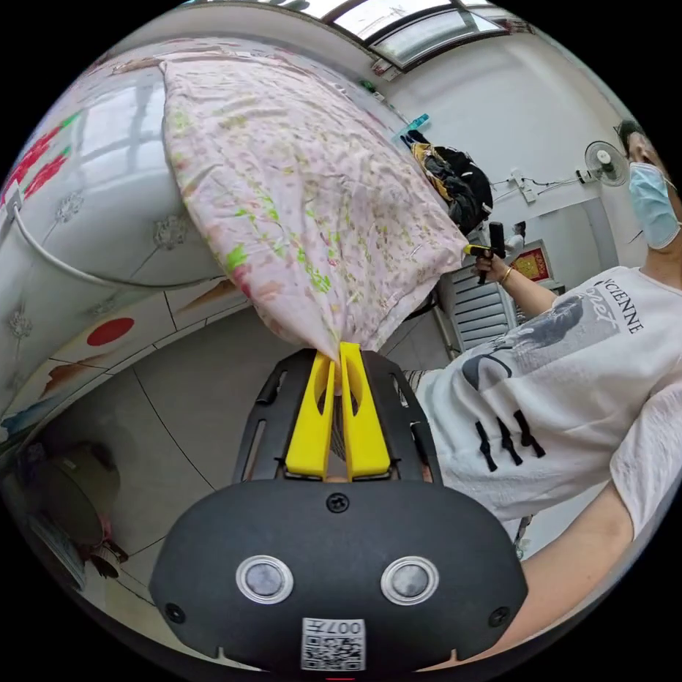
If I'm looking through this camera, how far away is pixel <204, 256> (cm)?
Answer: Close to 19.0 centimetres.
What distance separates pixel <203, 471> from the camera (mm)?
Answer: Looks like 608 millimetres.
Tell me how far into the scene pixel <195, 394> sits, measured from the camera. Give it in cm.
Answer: Its depth is about 65.7 centimetres.
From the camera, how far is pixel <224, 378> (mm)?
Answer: 742 millimetres from the camera.
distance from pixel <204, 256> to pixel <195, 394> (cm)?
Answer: My estimate is 68.6 centimetres.
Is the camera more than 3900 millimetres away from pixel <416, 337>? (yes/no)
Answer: No
